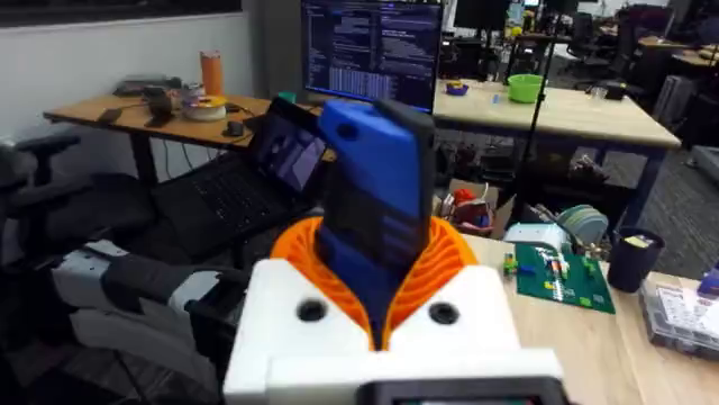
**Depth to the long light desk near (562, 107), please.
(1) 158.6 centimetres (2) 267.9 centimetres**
(2)

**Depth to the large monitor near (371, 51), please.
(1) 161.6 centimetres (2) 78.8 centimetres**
(1)

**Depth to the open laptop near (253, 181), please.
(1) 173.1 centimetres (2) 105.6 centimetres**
(2)

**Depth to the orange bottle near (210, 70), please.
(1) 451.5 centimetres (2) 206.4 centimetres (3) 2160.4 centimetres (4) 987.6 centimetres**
(2)

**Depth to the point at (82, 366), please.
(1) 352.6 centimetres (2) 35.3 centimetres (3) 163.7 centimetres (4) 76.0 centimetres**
(3)

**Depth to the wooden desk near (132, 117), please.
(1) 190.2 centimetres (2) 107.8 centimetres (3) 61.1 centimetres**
(1)

